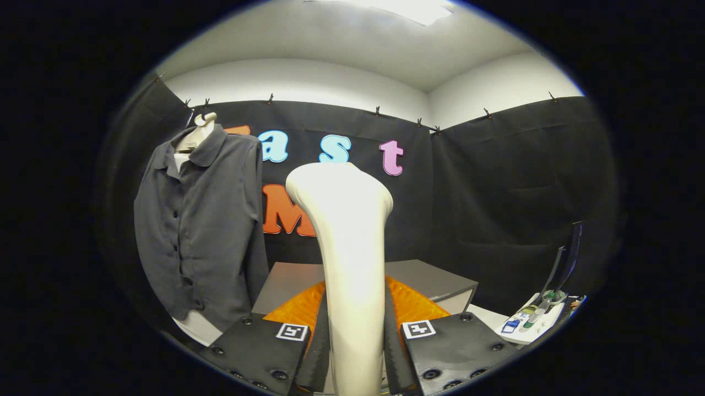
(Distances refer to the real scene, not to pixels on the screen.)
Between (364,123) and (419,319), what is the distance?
1.41 m

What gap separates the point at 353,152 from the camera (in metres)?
1.19

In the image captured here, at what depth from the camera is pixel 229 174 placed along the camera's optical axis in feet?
1.15

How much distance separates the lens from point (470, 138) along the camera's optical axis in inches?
42.95

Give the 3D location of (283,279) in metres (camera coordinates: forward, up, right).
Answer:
(0.415, -0.226, -0.195)

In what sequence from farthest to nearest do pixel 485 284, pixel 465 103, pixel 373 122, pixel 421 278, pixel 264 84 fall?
pixel 465 103 → pixel 264 84 → pixel 373 122 → pixel 485 284 → pixel 421 278

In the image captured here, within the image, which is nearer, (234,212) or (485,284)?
(234,212)

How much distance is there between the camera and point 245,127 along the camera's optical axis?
3.145 ft

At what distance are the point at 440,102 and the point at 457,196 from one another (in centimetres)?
182.8

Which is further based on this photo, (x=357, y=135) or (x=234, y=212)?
(x=357, y=135)

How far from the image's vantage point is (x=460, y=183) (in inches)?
46.38

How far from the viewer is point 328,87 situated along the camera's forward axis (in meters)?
1.67

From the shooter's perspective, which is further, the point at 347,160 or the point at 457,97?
the point at 457,97

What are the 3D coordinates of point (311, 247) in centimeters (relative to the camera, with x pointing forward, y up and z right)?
(106.8, -30.4, -28.4)

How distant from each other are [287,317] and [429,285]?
468 millimetres

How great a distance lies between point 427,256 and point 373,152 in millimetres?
1027

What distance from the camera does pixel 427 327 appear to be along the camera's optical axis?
62mm

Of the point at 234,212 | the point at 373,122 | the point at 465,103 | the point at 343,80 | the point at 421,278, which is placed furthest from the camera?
the point at 343,80

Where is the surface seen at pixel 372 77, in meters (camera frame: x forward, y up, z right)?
(1.887, 2.026, 0.213)

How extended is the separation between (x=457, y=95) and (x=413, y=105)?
0.68 meters

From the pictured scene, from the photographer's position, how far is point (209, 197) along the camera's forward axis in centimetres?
32.2

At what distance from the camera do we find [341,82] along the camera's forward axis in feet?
5.67

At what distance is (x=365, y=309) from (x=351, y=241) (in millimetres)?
50
